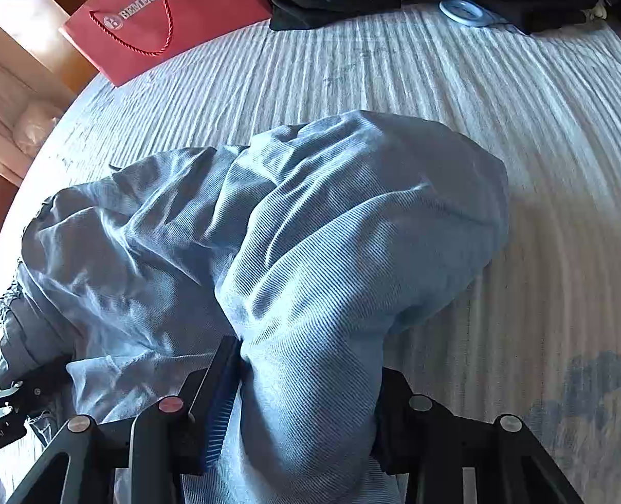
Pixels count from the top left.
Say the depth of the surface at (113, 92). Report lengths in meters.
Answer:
0.37 m
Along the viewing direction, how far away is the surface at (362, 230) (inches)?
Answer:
3 in
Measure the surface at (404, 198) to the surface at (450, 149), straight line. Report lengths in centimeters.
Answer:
3 cm
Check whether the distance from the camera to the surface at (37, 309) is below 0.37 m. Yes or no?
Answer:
Yes
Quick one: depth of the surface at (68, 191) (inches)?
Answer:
6 in
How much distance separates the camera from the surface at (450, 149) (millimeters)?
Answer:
98 mm
